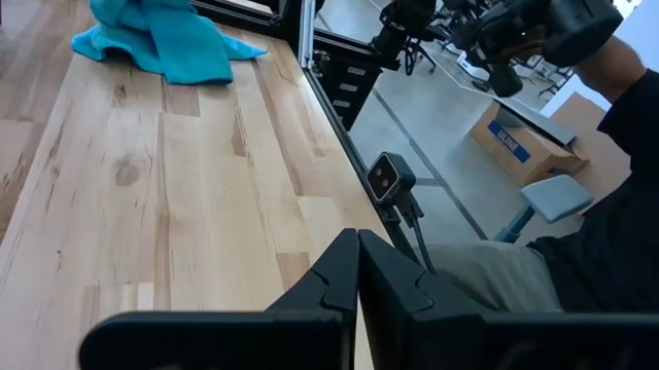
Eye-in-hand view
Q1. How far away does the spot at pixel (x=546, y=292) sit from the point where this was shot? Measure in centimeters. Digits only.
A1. 68.0

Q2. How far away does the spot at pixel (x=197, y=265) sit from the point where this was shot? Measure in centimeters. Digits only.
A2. 26.0

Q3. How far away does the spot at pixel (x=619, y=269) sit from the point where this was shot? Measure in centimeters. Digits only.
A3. 58.8

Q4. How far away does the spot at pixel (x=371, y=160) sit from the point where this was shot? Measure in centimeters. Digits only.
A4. 221.0

